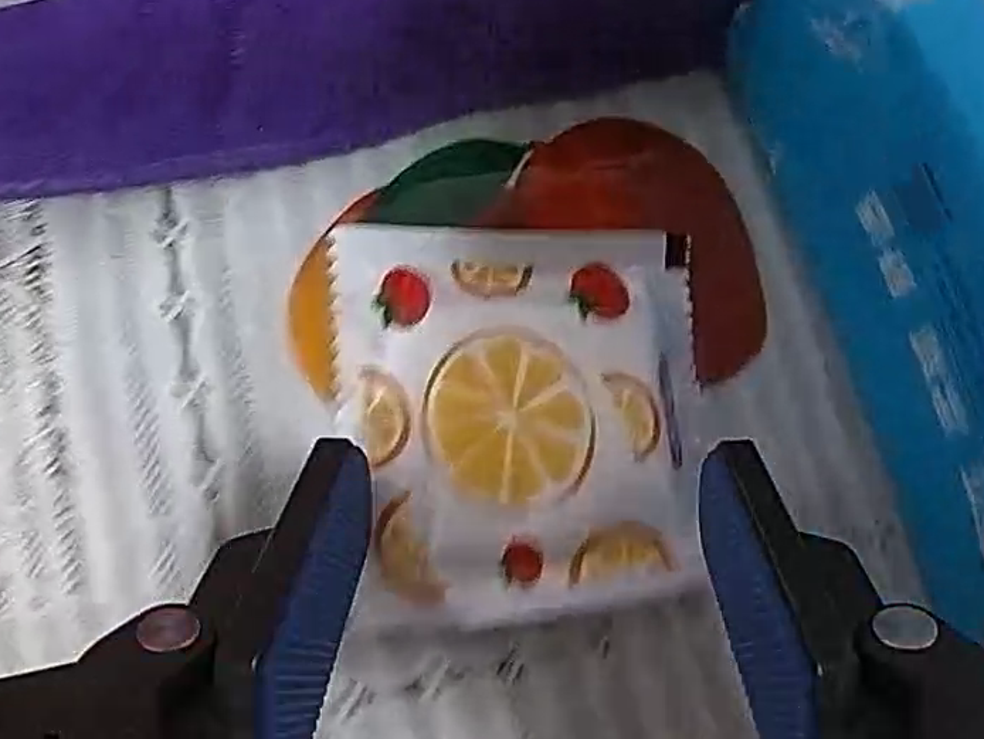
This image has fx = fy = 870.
Planning a pinch grasp on the small puffy packet near column 513, row 379: how wide is it in centimetres? Use a full sentence. Answer: The width of the small puffy packet near column 513, row 379 is 5.6 cm.
